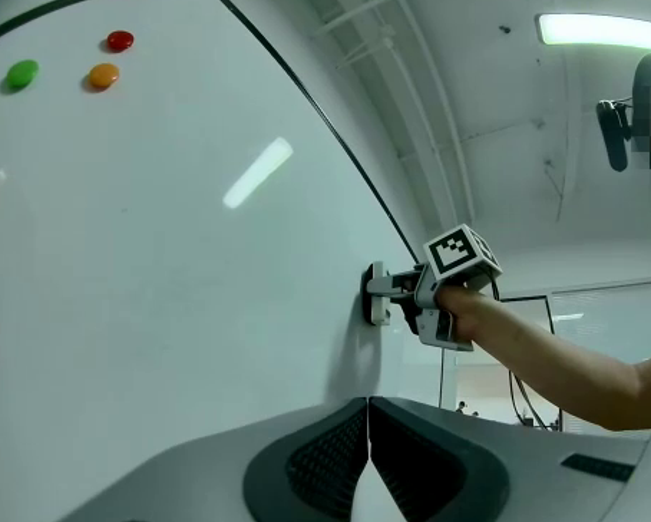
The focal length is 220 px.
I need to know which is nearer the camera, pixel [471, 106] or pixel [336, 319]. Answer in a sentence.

Between pixel [336, 319] and pixel [471, 106], the nearer to the camera turns out to be pixel [336, 319].

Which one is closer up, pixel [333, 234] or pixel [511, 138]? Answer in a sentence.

Between pixel [333, 234] and pixel [511, 138], the one closer to the camera is pixel [333, 234].

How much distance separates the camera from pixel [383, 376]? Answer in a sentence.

From where the picture was taken, pixel [383, 376] is about 14.3 inches away.

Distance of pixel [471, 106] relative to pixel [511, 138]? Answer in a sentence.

Taking depth into account, pixel [511, 138] and pixel [471, 106] are 21.0 inches apart.

